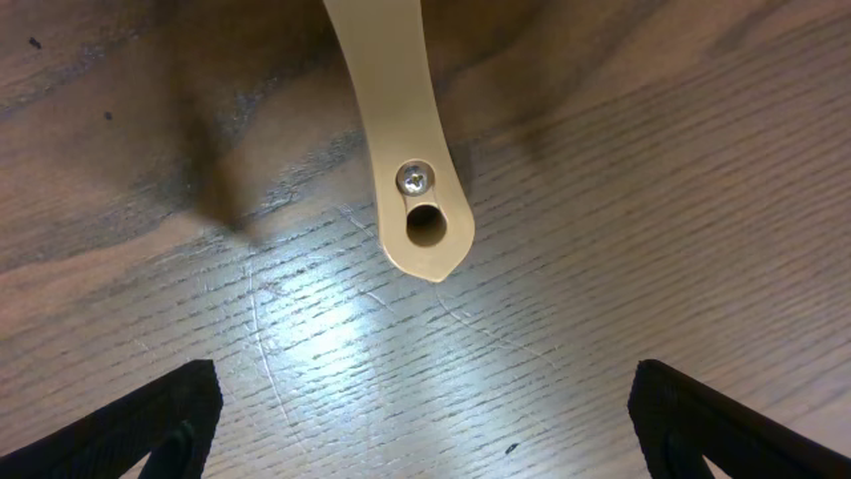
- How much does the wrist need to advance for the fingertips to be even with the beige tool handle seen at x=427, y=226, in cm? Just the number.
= 3.3
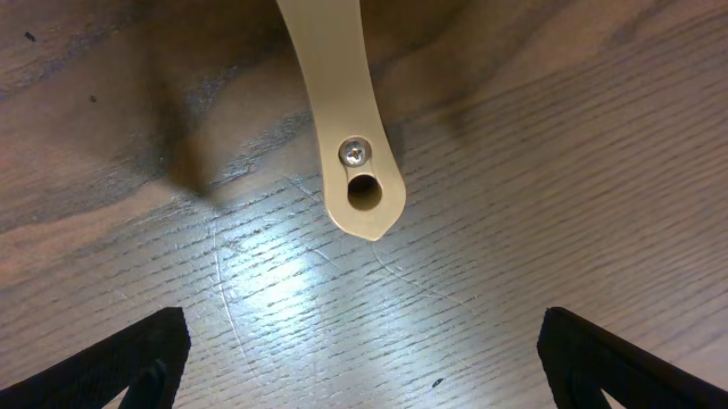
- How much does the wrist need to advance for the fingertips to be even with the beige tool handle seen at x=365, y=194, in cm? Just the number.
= 3.3
